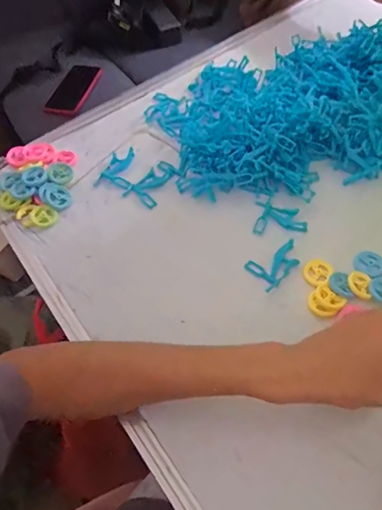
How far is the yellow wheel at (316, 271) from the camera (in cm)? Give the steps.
Endpoints: (307, 282), (327, 262)
Physical size ≈ 2.9 cm
Size in pixels = √((327 - 307)² + (282 - 262)²) = 28 px
Focal length ≈ 420 px
Distance = focal length × physical size / size in pixels = 420 × 2.9 / 28 = 43.5 cm
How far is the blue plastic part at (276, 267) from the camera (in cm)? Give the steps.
Endpoints: (244, 268), (293, 242)
Physical size ≈ 5.8 cm
Size in pixels = √((293 - 244)² + (268 - 242)²) = 55 px
Distance = focal length × physical size / size in pixels = 420 × 5.8 / 55 = 44.3 cm
